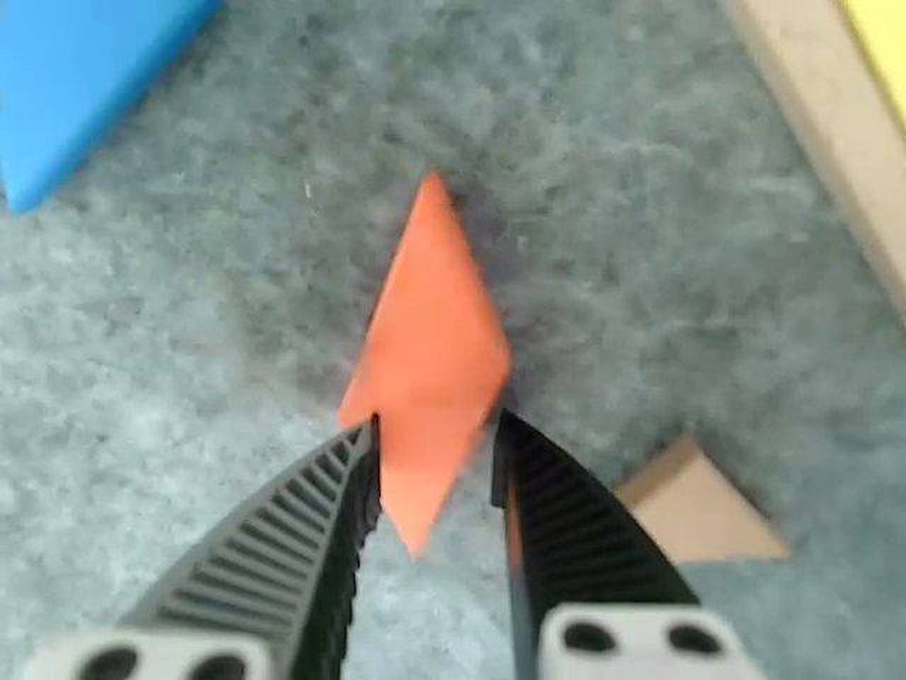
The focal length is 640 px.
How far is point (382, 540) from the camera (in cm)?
13.1
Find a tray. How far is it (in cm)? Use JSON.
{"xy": [821, 128], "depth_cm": 9.2}
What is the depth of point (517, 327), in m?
0.114
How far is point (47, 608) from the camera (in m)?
0.142
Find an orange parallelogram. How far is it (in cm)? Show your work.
Position in the image: (426, 356)
Endpoints: (365, 341), (500, 392)
Size in pixels = sqrt((500 - 365)**2 + (392 - 341)**2) = 144 px
True size ~ 2.5 cm
Distance from the camera = focal length * true size / size in pixels = 640 * 2.5 / 144 = 11.1 cm
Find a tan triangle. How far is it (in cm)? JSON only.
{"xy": [701, 512], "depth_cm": 12.2}
